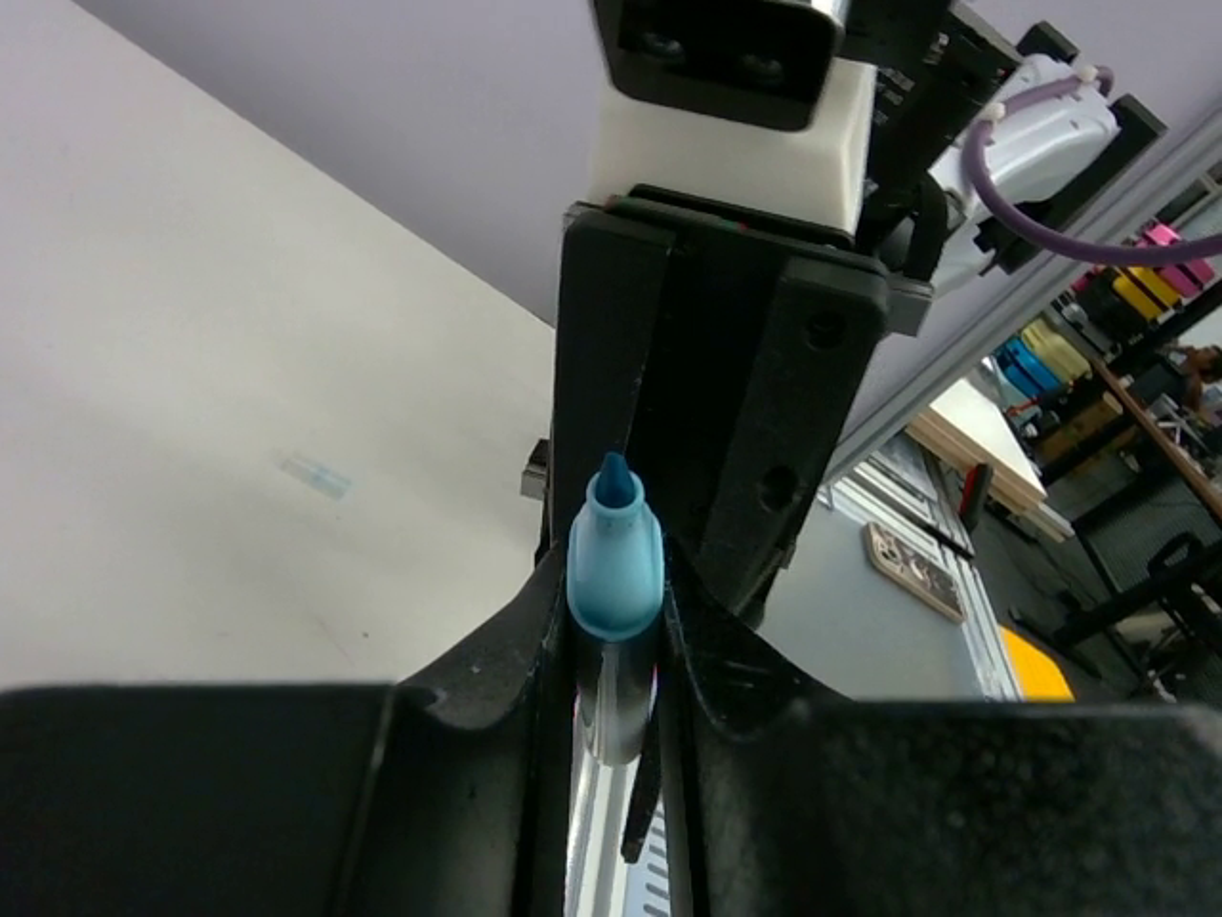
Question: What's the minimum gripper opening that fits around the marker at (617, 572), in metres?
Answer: 0.013 m

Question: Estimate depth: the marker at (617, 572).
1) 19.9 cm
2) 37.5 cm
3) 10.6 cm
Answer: 3

